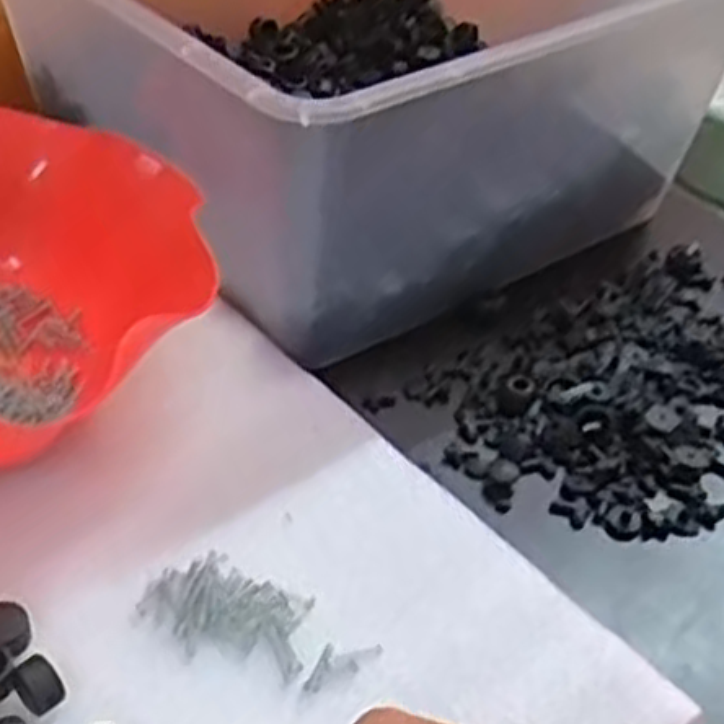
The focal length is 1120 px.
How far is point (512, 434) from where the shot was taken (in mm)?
467

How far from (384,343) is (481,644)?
6.29 inches

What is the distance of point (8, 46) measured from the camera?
1.913ft

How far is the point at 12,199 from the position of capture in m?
0.519

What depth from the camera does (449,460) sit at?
1.514ft

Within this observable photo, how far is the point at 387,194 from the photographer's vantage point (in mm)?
522

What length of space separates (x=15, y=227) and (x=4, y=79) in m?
0.120

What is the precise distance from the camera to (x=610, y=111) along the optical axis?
61.7 cm

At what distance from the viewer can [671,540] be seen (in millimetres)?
437

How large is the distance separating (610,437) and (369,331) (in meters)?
0.109

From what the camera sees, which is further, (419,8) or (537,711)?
(419,8)

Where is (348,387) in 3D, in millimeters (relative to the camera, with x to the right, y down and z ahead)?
(-6, 11, 480)

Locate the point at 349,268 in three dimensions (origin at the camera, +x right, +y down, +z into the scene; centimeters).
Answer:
(-0.6, -4.1, 49.0)

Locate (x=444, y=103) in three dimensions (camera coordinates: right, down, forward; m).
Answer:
(0.040, -0.127, 0.556)

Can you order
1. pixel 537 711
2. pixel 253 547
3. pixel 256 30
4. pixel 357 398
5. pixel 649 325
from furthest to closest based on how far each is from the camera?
pixel 256 30 → pixel 649 325 → pixel 357 398 → pixel 253 547 → pixel 537 711

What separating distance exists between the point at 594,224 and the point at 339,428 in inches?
7.52

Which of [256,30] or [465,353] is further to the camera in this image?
[256,30]

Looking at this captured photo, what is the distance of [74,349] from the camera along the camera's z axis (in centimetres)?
47.9

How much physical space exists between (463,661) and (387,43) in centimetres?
44.7

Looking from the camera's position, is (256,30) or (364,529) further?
(256,30)

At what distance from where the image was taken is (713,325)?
21.24 inches

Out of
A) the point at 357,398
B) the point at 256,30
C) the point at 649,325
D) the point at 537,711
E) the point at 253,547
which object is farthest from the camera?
the point at 256,30

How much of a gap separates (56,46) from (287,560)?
293 mm
